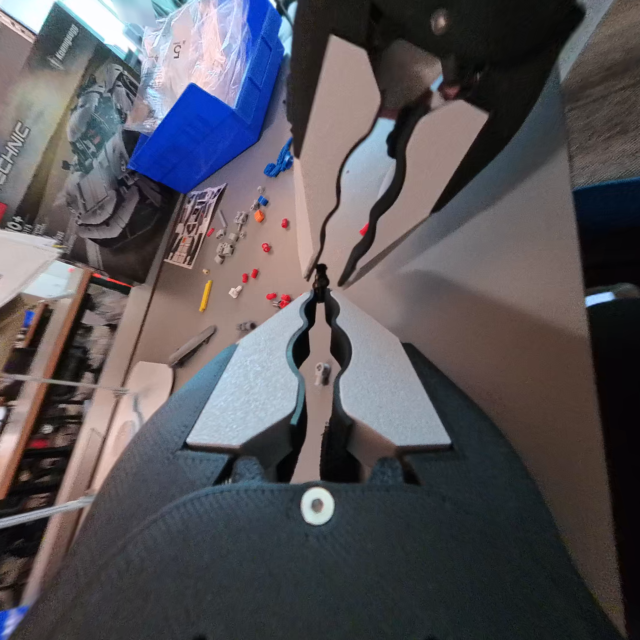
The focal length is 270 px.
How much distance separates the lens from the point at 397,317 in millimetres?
172

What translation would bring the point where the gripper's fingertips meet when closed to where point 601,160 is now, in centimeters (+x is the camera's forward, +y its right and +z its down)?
(61.3, 80.2, -44.0)

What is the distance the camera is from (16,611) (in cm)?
35.0

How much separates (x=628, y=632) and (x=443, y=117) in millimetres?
191

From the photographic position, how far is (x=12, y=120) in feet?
1.369

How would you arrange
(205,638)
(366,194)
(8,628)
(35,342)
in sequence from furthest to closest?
1. (35,342)
2. (8,628)
3. (366,194)
4. (205,638)

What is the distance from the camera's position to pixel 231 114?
1.183 feet

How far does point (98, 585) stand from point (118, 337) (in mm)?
676

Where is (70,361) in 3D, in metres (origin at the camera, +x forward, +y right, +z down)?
(2.539, -2.359, 0.392)

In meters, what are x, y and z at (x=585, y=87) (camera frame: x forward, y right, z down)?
(0.849, 0.839, -0.735)

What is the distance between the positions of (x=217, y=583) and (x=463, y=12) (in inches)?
6.26

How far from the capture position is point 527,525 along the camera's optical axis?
0.050 metres

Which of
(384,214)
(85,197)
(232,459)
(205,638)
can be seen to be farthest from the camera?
(85,197)

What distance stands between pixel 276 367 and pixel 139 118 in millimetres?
620

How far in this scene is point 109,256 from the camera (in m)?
0.527

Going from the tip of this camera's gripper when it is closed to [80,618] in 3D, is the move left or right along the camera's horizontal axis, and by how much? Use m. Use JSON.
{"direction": "left", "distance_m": 0.034}

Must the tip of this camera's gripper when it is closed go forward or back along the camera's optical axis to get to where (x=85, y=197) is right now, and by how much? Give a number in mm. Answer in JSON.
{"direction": "forward", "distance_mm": 339}

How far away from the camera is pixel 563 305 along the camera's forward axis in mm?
121

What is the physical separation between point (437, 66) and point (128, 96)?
663 millimetres

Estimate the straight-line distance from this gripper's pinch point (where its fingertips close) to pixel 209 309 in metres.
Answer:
0.240

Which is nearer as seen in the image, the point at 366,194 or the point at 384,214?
the point at 384,214

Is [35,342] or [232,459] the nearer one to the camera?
[232,459]

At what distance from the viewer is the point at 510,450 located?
0.203 ft

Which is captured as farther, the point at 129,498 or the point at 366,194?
the point at 366,194

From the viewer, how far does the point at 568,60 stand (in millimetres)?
658

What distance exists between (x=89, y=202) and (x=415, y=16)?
62.1 cm

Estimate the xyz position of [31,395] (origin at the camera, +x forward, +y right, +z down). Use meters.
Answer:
(1.312, -1.410, 0.369)
